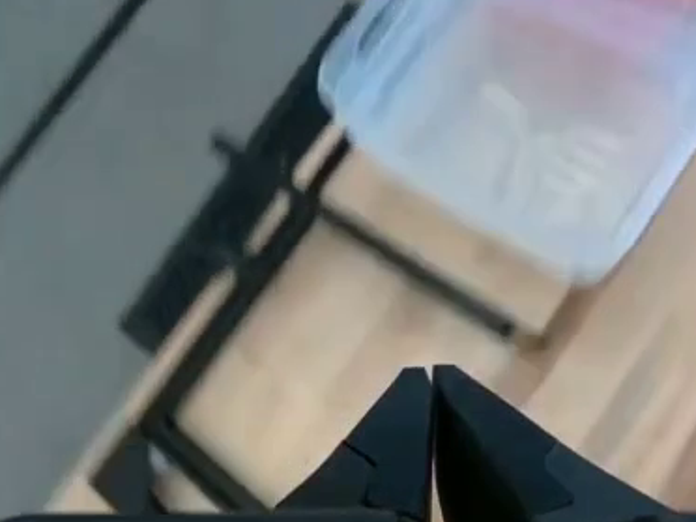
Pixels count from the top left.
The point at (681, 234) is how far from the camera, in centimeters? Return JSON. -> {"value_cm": 43.8}
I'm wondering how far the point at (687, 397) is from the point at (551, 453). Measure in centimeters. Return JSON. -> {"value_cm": 40.3}
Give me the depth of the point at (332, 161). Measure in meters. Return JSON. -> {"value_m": 0.516}
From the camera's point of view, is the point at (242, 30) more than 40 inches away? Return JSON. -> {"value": true}
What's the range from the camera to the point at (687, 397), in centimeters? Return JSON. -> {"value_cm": 40.5}
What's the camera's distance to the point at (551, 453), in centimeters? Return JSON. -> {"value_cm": 7.0}
